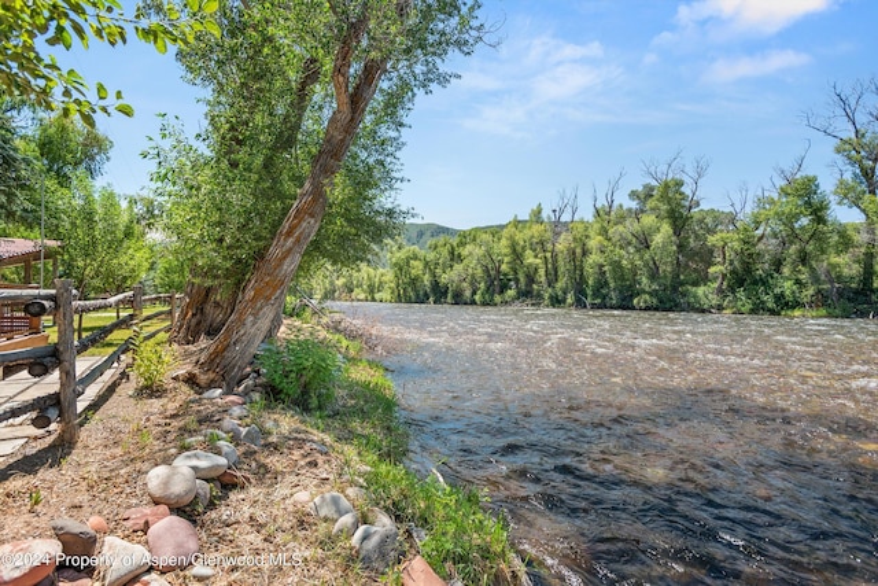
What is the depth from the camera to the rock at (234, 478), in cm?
393.5
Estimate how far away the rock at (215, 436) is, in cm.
456.6
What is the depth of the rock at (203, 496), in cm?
357.0
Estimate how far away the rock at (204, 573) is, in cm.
285.2
